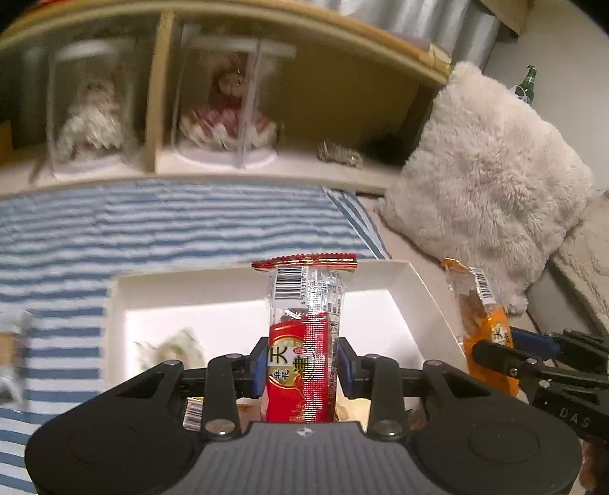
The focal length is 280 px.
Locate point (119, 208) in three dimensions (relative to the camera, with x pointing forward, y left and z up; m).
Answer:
(0.312, 0.245, 0.092)

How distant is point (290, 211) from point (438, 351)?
0.276m

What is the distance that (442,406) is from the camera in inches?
2.59

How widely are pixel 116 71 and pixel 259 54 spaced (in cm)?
22.5

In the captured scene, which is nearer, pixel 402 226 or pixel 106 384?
pixel 106 384

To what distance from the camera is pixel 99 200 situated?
30.8 cm

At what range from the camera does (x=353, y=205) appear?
19.09 inches

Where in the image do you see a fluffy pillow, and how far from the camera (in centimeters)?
(487,183), 36.3 centimeters

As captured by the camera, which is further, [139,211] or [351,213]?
[351,213]

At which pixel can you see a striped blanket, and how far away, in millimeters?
(152,229), 309 millimeters

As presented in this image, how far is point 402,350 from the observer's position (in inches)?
12.07

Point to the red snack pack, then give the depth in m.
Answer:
(299, 366), 0.129 m

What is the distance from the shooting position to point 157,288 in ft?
0.767

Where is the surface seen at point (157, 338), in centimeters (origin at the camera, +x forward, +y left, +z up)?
(23.3, 13.5, -5.6)

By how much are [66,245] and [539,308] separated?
31.91 inches

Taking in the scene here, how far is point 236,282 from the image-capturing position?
26.6 cm

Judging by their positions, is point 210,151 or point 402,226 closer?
point 210,151

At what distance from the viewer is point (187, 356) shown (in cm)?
21.6

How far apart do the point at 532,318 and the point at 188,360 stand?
650mm

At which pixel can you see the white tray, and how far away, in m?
(404,278), 0.339 m

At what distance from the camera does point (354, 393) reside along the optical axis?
101mm
